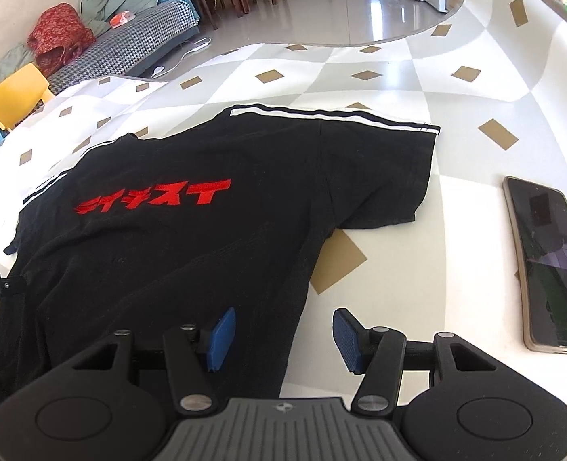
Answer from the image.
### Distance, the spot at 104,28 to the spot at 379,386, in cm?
219.3 centimeters.

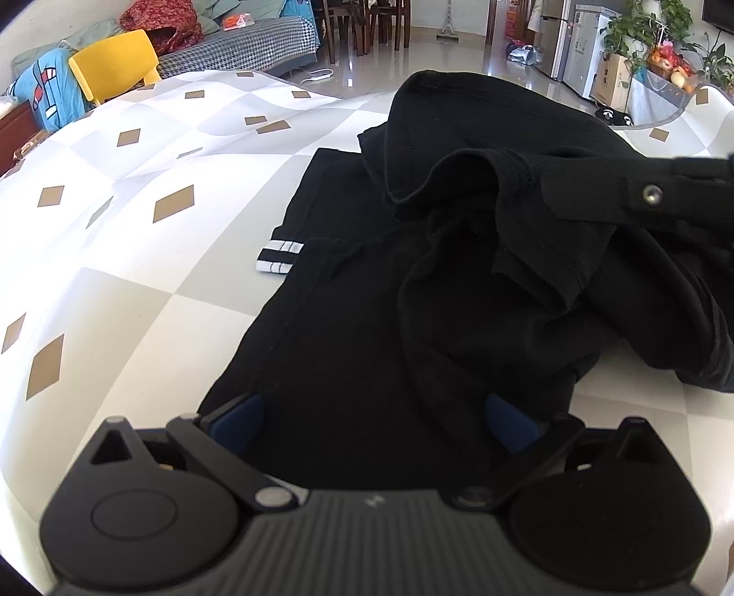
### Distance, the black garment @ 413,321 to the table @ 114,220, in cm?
32.4 centimeters.

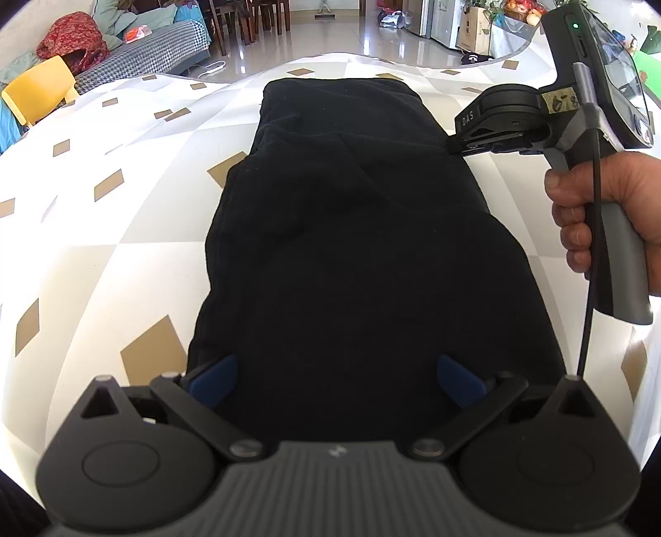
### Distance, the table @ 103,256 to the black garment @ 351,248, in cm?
21.5 centimeters.

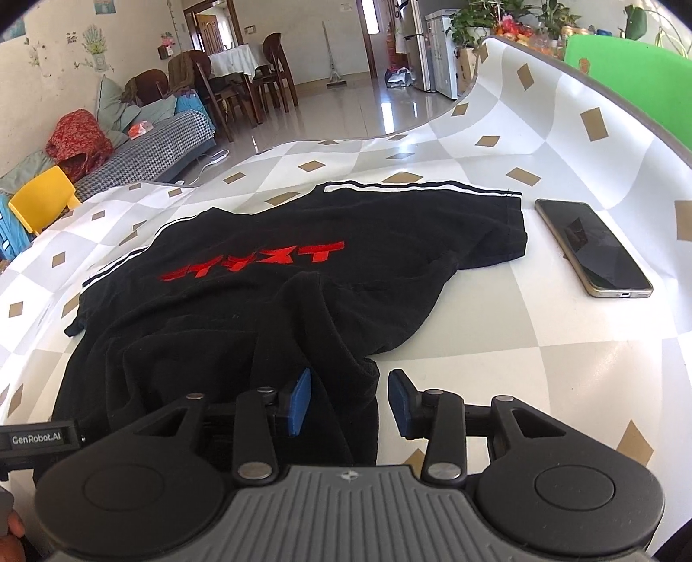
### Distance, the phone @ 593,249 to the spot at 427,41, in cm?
281.8 centimeters.

